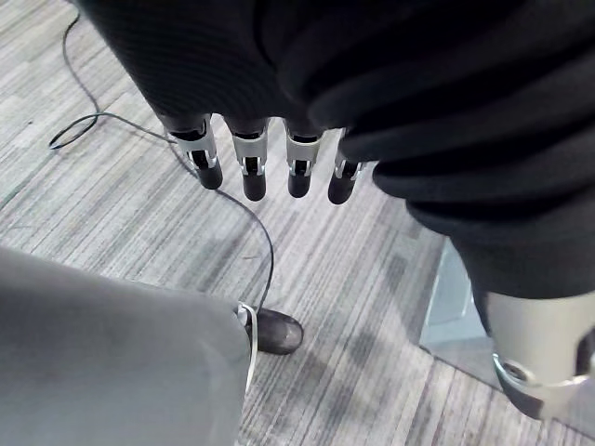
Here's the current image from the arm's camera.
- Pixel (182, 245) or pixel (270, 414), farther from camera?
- Pixel (182, 245)
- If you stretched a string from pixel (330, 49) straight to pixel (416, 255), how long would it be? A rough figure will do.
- Approximately 55 cm
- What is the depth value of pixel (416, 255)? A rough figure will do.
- Approximately 57 cm
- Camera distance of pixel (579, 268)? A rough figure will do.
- Approximately 12 cm
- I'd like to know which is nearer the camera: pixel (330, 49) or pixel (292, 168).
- Pixel (330, 49)
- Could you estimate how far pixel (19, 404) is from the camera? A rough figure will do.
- Approximately 11 cm
